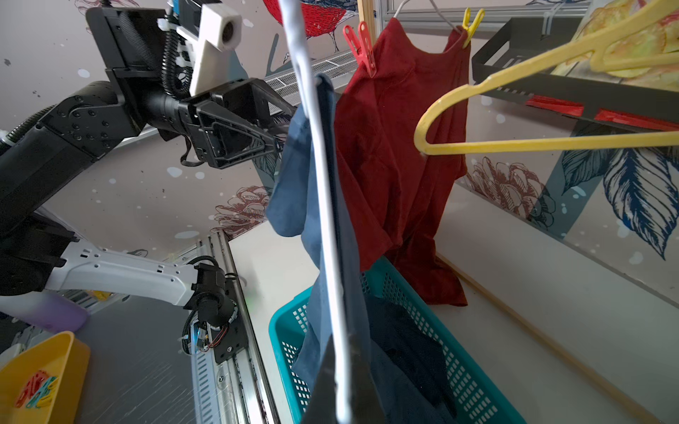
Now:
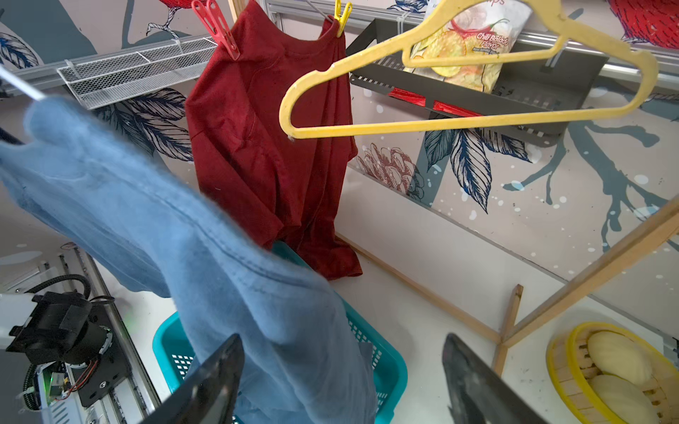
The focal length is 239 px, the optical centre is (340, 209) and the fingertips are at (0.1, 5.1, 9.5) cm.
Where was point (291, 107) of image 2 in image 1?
[430, 123]
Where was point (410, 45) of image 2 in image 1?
[608, 43]
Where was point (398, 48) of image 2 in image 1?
[587, 49]
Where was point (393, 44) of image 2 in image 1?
[582, 45]
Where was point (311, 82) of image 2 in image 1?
[459, 97]
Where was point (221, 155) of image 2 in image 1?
[349, 168]
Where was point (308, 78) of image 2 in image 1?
[457, 93]
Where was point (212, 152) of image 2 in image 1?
[343, 165]
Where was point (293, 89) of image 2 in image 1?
[437, 105]
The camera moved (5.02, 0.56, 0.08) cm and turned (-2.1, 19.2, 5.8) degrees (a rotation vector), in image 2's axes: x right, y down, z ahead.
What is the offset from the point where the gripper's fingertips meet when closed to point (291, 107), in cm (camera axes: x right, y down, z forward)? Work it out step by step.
Same point in image 1: (430, 123)
Lens distortion: small
Corrected for the turn = (430, 123) rotated by (2.1, -19.2, -5.8) degrees = (338, 114)
Disparity in x = 338 - 291 = 47 px
Pixels from centre = 338 - 340 = -2 px
Depth = (focal length * move right - pixels from centre * move ahead) / disparity = (239 * 5.02 - (-2) * 0.08) / 47 = (1199.78 - (-0.16)) / 47 = 1199.94 / 47 = 25.5 cm
Right of the camera ≈ -5.3 cm
Down from the camera ≈ -10.2 cm
From the fingertips = (right, down, depth) - fingertips = (-5.3, -10.2, 25.5) - (0.1, 5.1, 9.5) = (-5.4, -15.3, 16.0) cm
Between the fingers? no
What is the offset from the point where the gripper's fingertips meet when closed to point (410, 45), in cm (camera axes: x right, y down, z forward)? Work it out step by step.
Same point in image 1: (608, 43)
Lens distortion: small
Corrected for the turn = (608, 43) rotated by (2.1, -19.2, -5.8) degrees = (464, 54)
Disparity in x = 464 - 410 = 54 px
Pixels from centre = 464 - 340 = 124 px
Depth = (focal length * move right - pixels from centre * move ahead) / disparity = (239 * 5.02 - 124 * 0.08) / 54 = (1199.78 - 9.92) / 54 = 1189.86 / 54 = 22.0 cm
Right of the camera ≈ 6.5 cm
Down from the camera ≈ -14.1 cm
From the fingertips = (right, down, depth) - fingertips = (6.5, -14.1, 22.0) - (0.1, 5.1, 9.5) = (6.4, -19.2, 12.5) cm
Between the fingers? no
